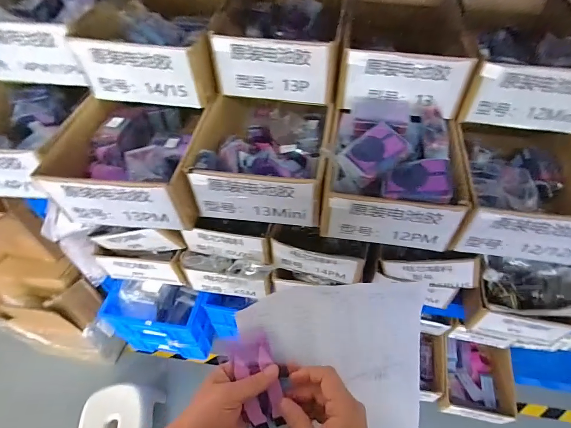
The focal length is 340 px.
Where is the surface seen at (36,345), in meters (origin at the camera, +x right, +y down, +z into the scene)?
(-0.928, 0.496, 1.335)

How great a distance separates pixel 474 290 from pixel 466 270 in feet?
0.335

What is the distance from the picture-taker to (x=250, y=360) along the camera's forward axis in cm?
35.7

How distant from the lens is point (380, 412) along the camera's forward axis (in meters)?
0.406

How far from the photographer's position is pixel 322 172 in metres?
0.548

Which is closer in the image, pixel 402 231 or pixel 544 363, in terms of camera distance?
pixel 402 231

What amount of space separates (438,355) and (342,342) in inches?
38.87

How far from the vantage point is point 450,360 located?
1168 millimetres

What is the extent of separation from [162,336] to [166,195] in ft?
2.528

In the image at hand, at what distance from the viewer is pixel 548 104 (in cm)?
57.0

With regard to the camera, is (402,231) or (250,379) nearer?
(250,379)

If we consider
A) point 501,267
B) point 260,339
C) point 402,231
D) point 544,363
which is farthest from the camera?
point 544,363

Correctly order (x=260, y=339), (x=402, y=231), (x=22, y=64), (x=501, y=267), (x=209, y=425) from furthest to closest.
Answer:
(x=501, y=267), (x=22, y=64), (x=402, y=231), (x=260, y=339), (x=209, y=425)

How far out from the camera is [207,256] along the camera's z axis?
865mm

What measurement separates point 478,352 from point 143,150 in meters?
1.303

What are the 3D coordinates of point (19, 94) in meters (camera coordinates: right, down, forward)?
(-0.528, -0.236, 0.751)

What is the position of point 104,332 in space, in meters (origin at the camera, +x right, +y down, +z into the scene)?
(-0.662, 0.442, 1.300)

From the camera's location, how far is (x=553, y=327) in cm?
76.5

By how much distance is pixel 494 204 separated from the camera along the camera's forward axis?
1.732 ft

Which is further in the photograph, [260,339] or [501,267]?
[501,267]

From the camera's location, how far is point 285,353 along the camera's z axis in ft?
1.210

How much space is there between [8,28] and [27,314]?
43.28 inches

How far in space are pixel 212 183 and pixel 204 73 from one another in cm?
20.9
